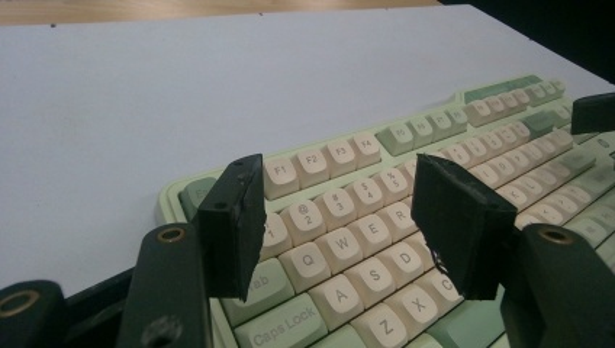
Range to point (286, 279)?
The estimated depth of point (286, 279) from the camera is 5.0 in.
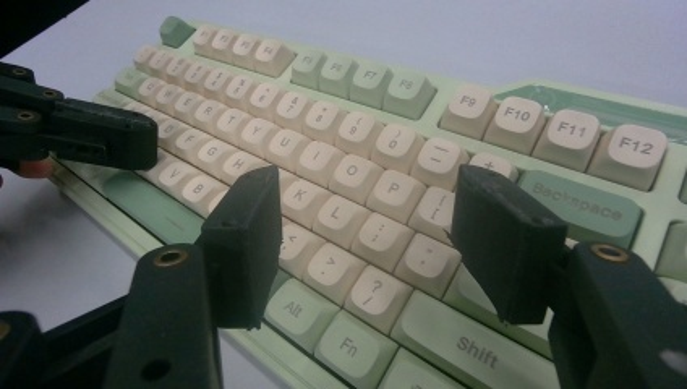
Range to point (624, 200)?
The estimated depth of point (624, 200) from the camera is 4.2 in.
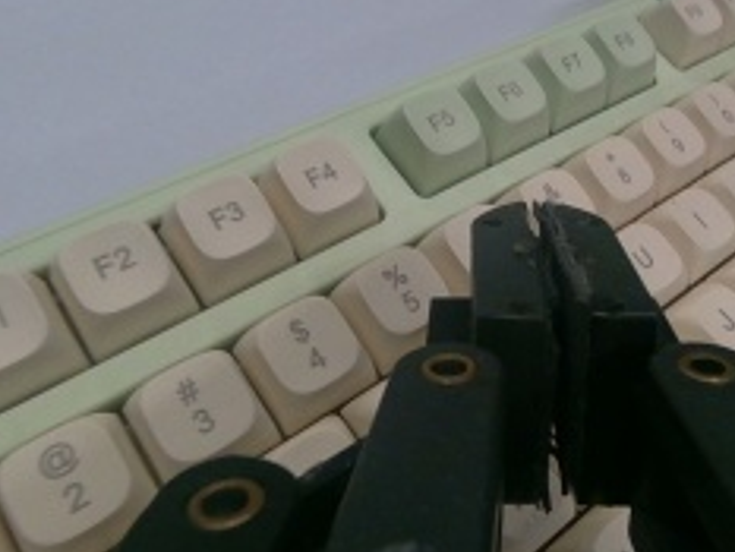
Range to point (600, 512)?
The estimated depth of point (600, 512) from the camera is 4.1 in.
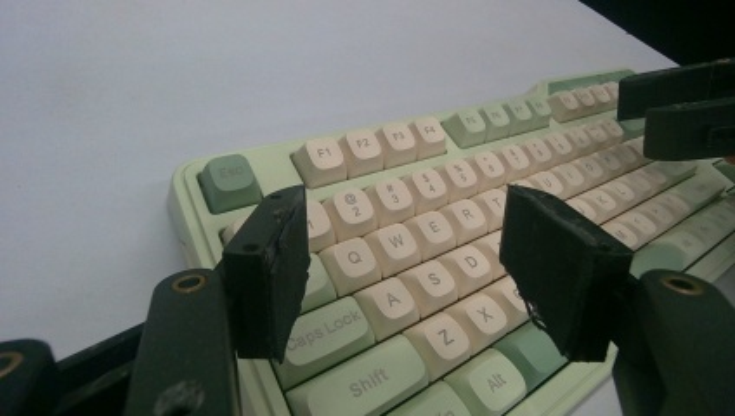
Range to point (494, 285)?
The estimated depth of point (494, 285) from the camera is 5.6 in.
